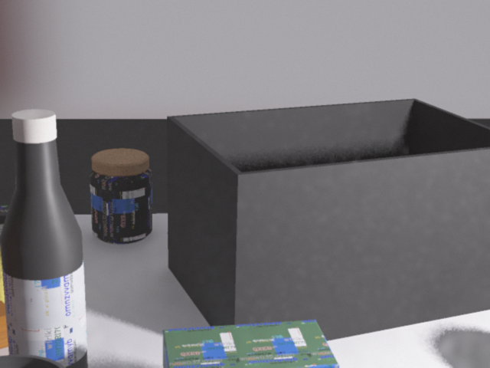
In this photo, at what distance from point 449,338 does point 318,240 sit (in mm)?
166

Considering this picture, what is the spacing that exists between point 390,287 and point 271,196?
0.531ft

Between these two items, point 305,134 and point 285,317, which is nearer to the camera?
point 285,317

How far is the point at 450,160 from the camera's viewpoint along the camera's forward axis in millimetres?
718

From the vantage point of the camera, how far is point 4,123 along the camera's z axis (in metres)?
5.052

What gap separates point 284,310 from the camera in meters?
0.701

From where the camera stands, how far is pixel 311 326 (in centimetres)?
59.0

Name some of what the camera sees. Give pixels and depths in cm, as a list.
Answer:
- bottle [42,251]: 56.9 cm

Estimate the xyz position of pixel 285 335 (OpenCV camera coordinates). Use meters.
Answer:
(0.029, 0.110, 0.576)

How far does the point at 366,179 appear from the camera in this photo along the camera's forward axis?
690mm

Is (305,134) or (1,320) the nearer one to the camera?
(1,320)

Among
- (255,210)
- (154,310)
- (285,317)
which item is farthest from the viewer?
(154,310)

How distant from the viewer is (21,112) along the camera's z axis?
57.0 cm

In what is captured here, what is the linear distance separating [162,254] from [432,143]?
329 mm

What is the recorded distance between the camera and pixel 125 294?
80.9 cm

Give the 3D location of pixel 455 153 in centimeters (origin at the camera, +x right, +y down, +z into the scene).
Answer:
(19.1, -2.7, 71.8)

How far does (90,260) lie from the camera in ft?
2.900

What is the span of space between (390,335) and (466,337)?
0.071m
